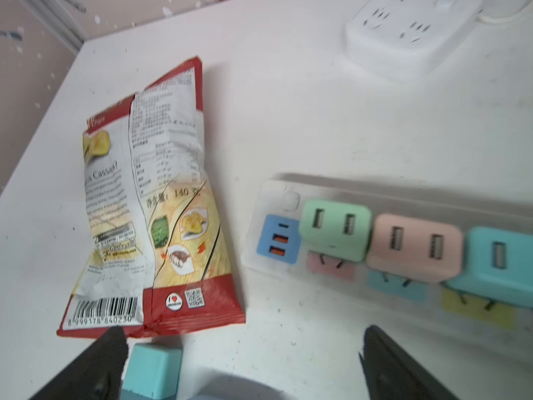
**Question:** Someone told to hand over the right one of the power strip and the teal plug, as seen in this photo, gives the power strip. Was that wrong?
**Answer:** no

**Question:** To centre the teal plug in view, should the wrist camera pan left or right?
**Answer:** left

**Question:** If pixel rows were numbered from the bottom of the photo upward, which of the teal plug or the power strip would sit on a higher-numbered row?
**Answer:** the power strip

